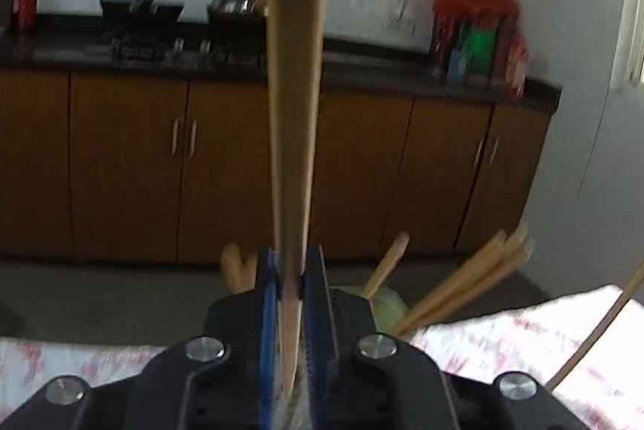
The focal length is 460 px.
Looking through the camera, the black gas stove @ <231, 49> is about 62.1 inches away.
